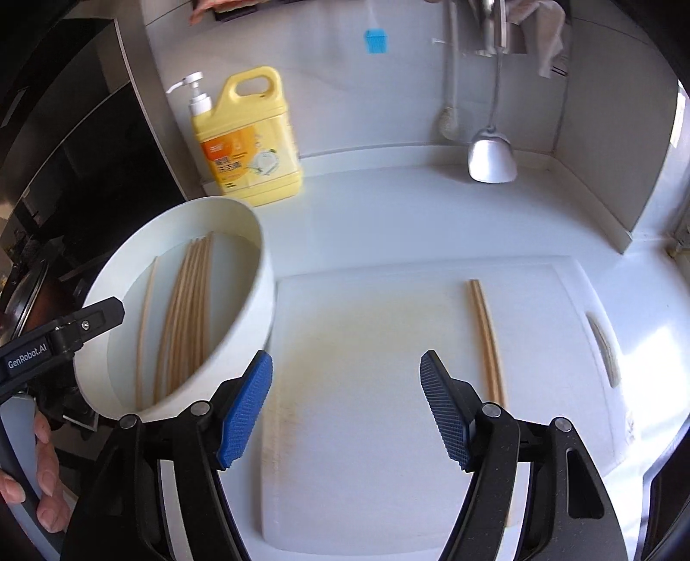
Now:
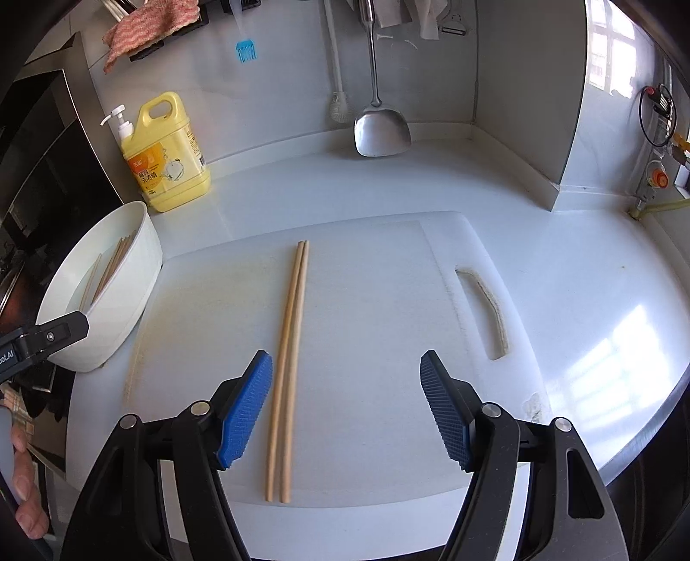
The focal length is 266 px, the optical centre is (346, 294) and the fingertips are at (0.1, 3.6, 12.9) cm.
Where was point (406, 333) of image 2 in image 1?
[570, 372]
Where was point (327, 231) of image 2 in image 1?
[482, 269]
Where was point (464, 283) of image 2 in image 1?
[590, 326]
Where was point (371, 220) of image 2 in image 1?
[517, 260]
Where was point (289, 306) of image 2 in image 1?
[487, 352]
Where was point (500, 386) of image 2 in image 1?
[615, 408]
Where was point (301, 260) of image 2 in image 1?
[482, 302]
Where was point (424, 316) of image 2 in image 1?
[576, 357]
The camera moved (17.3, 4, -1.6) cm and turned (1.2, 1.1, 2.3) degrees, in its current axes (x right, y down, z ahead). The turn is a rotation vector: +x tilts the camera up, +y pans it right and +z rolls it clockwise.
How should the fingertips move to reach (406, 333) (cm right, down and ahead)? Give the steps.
In image 1: (570, 372)
Lens distortion: too large to triangulate
Depth ≈ 20.4 cm
Right of the camera = (x - centre x) × depth / focal length = (406 - 346) × 20.4 / 266 = 4.6 cm
Down from the camera = (y - centre y) × depth / focal length = (333 - 294) × 20.4 / 266 = 3.0 cm
From the fingertips = (right, down, depth) - fingertips = (4.6, 3.0, 20.4) - (0.1, 3.6, 12.9) = (4.5, -0.6, 7.5) cm
Between the fingers? no
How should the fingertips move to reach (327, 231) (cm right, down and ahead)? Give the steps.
In image 1: (482, 269)
Lens distortion: too large to triangulate
Depth ≈ 28.7 cm
Right of the camera ≈ -2.1 cm
Down from the camera ≈ -7.0 cm
From the fingertips = (right, down, depth) - fingertips = (-2.1, -7.0, 28.7) - (0.1, 3.6, 12.9) = (-2.2, -10.6, 15.8) cm
Between the fingers? no
